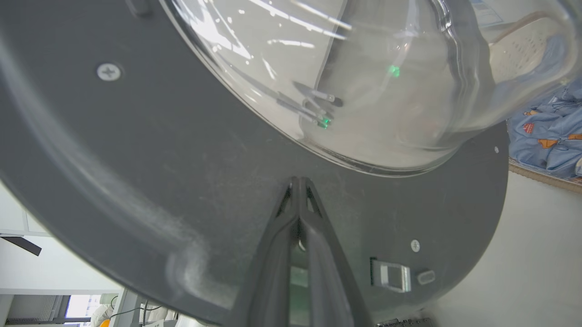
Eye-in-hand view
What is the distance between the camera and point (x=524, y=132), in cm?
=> 43.8
